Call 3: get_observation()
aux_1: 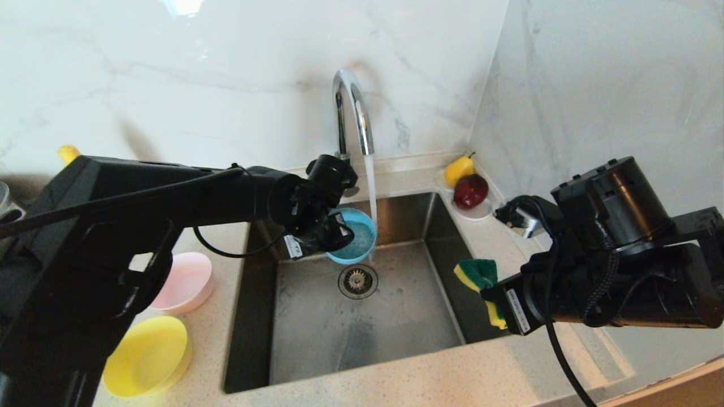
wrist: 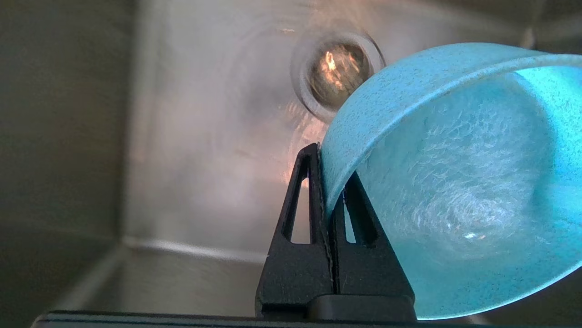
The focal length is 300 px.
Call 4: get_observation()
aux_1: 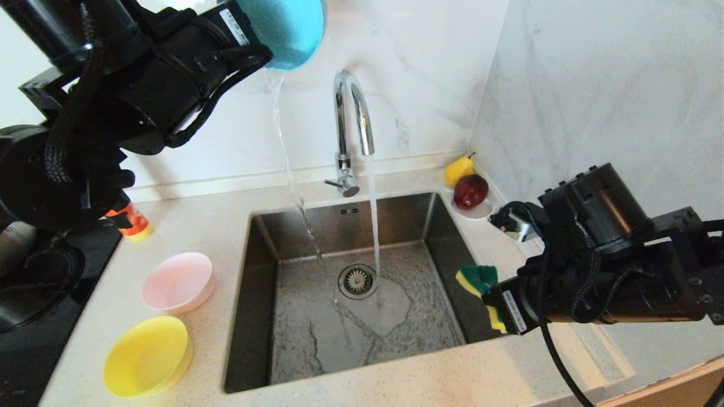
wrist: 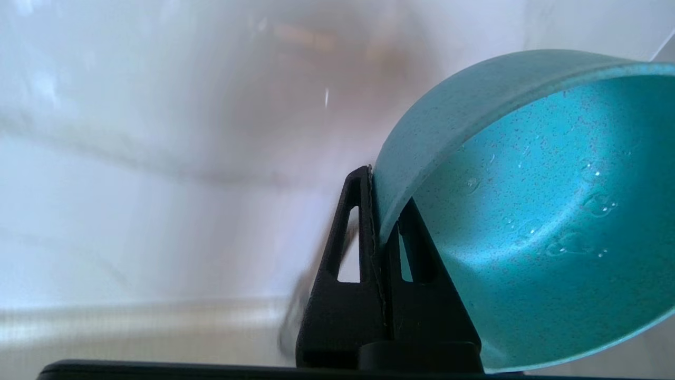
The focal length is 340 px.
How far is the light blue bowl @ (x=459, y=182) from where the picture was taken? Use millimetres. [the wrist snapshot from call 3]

I'd estimate 148 millimetres.

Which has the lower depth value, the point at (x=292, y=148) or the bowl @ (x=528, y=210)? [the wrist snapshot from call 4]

Pretty sure it's the bowl @ (x=528, y=210).

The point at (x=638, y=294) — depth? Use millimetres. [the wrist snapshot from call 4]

Estimated at 121 millimetres.

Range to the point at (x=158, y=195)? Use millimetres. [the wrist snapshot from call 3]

Depth: 370 millimetres.

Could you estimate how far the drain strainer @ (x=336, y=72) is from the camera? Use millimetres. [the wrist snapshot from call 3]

Somewhere near 360 millimetres.

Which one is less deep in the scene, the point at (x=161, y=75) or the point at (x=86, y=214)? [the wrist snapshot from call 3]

The point at (x=86, y=214).

